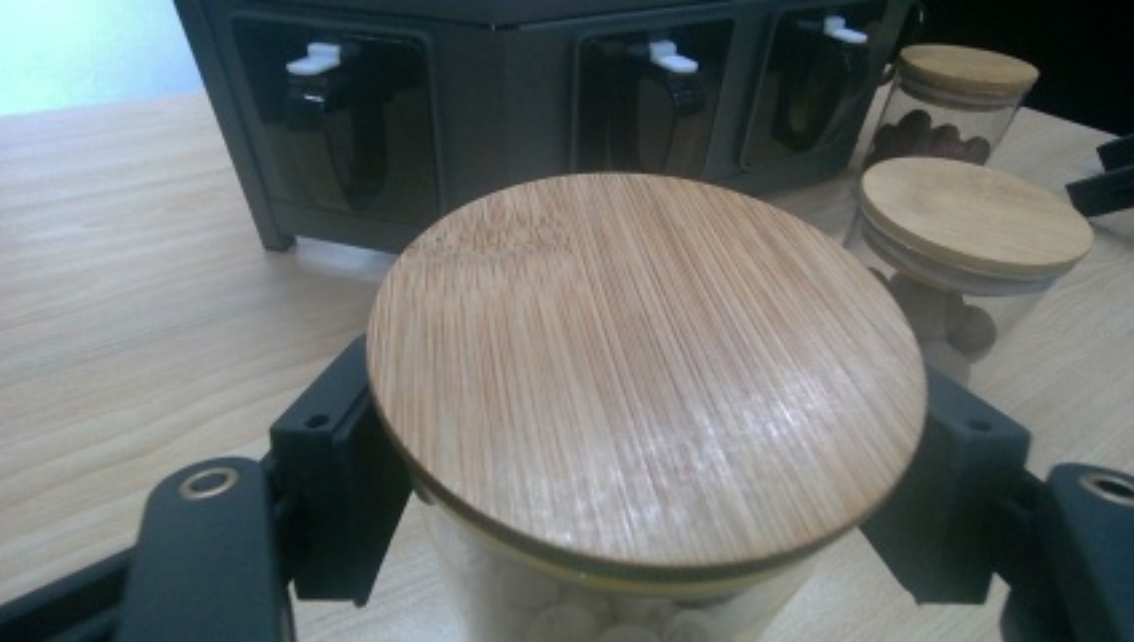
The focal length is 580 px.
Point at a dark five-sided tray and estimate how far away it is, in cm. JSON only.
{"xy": [496, 92], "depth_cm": 20.1}
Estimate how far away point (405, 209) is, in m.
0.237
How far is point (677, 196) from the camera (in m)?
0.097
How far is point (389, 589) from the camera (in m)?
0.153
